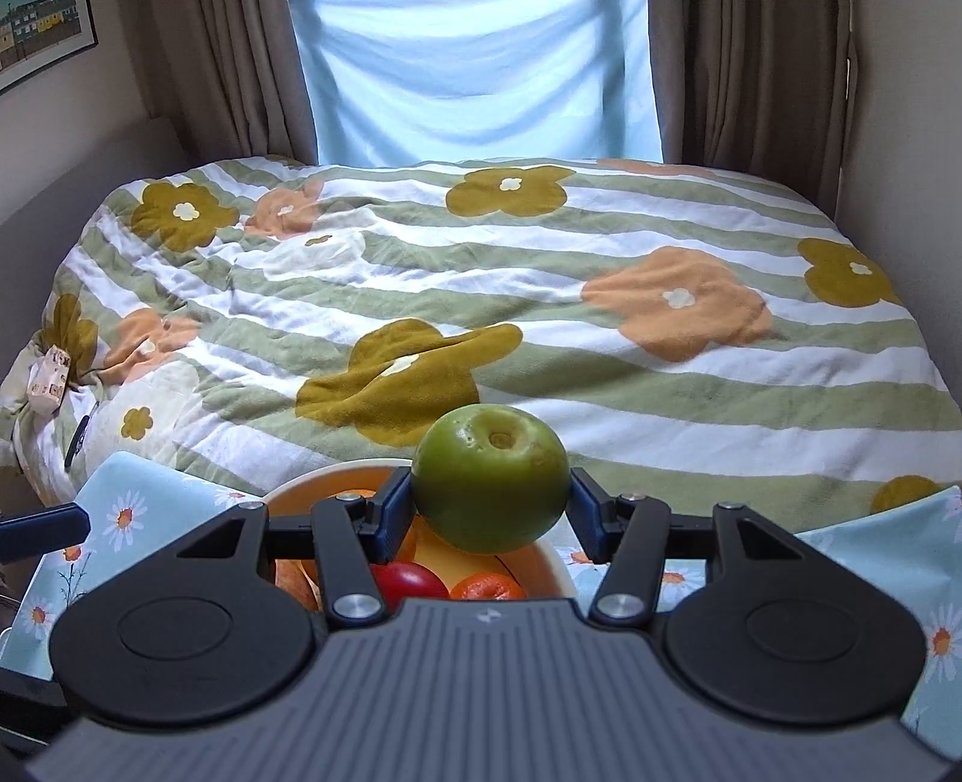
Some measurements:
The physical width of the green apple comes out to 4.4 cm.
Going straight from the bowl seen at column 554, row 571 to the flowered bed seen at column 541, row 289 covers 54.4 cm.
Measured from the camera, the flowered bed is 67.8 cm away.
